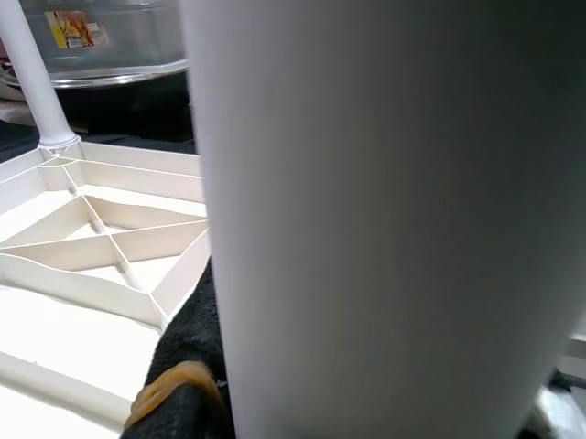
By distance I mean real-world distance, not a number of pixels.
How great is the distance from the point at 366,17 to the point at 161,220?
263 millimetres

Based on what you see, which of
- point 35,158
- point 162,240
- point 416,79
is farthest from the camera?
point 35,158

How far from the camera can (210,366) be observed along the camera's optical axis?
66mm

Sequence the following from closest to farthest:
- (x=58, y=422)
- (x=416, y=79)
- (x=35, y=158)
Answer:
(x=416, y=79) → (x=58, y=422) → (x=35, y=158)

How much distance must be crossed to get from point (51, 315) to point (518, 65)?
0.257 metres

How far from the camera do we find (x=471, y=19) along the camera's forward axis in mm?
39

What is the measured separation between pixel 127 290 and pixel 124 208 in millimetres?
102

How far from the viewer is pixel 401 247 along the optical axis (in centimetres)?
4.9

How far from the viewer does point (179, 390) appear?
62 millimetres

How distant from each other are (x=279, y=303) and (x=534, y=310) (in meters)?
0.037

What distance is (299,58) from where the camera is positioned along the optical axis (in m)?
0.044

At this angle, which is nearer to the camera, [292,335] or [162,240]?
[292,335]

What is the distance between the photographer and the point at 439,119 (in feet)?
0.141

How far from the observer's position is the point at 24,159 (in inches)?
13.10

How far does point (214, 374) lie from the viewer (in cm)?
6.6

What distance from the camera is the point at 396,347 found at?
2.15 inches

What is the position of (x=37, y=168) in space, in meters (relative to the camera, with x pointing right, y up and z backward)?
(-0.235, 0.040, -0.336)

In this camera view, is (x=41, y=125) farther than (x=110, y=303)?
Yes

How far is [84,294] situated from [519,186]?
0.237m

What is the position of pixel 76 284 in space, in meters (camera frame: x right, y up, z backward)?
(-0.130, -0.043, -0.218)

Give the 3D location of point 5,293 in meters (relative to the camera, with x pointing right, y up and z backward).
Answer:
(-0.183, -0.051, -0.232)

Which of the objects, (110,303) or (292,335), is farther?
(110,303)

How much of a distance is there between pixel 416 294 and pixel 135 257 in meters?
0.237
